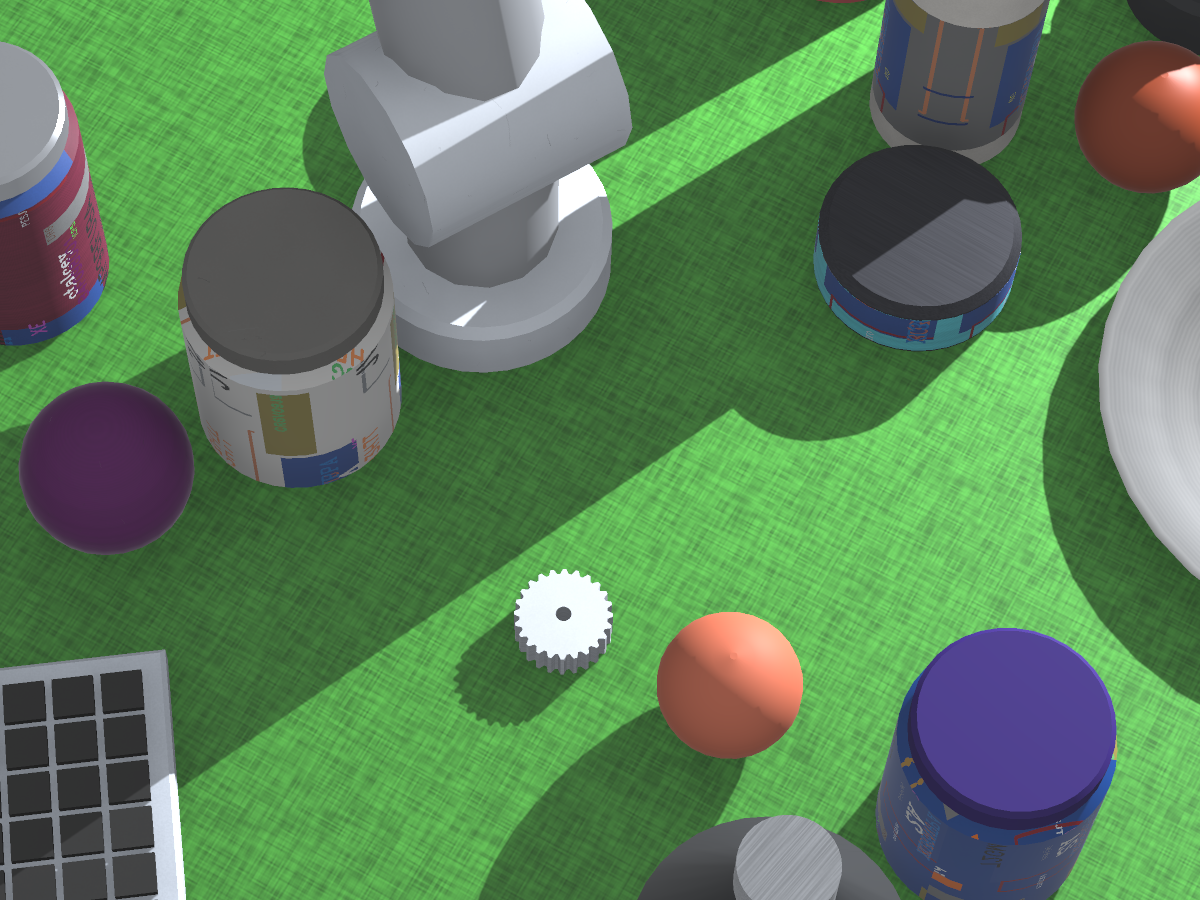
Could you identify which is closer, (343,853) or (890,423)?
(343,853)

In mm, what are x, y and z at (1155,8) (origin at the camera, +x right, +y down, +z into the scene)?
(243, -193, 1382)

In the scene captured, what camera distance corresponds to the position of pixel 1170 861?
4.017ft

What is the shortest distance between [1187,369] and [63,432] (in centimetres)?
46.2

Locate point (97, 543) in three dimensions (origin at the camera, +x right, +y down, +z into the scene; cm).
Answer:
(-19.7, 3.7, 123.8)

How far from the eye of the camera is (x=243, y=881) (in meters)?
1.214

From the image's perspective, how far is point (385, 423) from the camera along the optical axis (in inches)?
50.44

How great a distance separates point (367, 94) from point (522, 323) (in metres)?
0.140

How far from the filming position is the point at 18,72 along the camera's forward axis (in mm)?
1233

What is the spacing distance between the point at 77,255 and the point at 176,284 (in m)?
0.063

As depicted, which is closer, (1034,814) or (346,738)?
(1034,814)

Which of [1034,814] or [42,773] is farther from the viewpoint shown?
[42,773]

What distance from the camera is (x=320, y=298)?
1.207m

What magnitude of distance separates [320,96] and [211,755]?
0.310 metres

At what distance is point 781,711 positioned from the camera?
1.205 meters

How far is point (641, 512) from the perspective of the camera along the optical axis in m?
1.289

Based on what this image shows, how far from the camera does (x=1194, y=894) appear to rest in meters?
1.219
